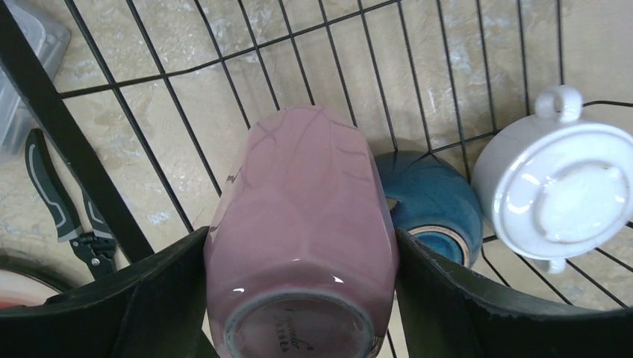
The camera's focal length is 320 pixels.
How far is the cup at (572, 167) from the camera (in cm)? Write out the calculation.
Real size ≈ 10.0 cm
Endpoints: (501, 238), (613, 127)
Apparent size = √((613 − 501)² + (238 − 127)²) = 158 px
Depth = focal length × real size / apparent size = 320 × 10.0 / 158 = 20.3 cm
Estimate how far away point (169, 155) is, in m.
0.278
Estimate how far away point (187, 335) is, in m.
0.113
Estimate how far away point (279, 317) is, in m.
0.099
